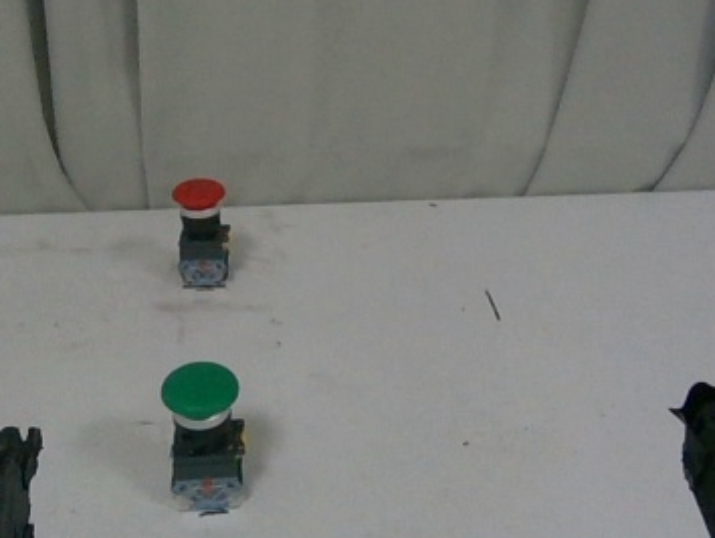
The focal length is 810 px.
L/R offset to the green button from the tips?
Left 38 millimetres
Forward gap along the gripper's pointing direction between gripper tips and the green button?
Approx. 231 millimetres
